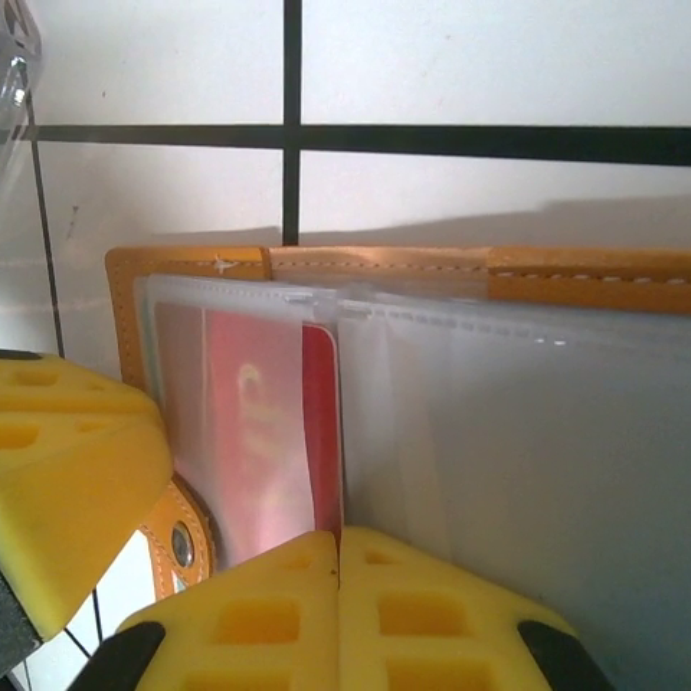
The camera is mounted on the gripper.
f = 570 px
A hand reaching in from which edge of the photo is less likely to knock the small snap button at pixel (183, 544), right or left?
right
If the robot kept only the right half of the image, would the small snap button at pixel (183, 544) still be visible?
no
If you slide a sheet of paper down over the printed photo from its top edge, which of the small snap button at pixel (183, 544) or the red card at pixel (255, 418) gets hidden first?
the red card
